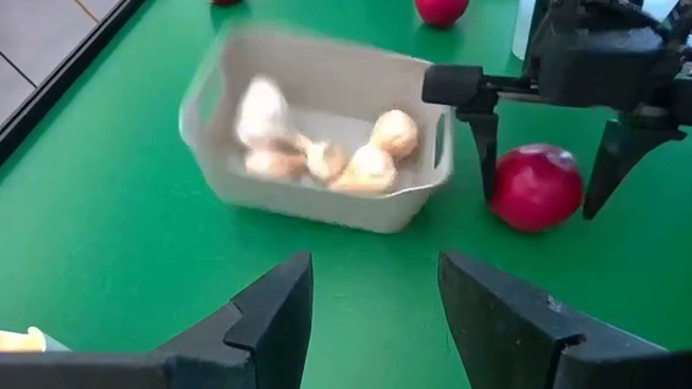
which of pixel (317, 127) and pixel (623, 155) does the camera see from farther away pixel (317, 127)
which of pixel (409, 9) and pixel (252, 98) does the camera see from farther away pixel (409, 9)
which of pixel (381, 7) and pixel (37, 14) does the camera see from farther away pixel (37, 14)
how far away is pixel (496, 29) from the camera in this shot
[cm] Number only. 50.3
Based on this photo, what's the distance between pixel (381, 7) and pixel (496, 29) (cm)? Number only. 15.8
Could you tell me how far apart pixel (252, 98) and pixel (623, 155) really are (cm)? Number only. 28.9
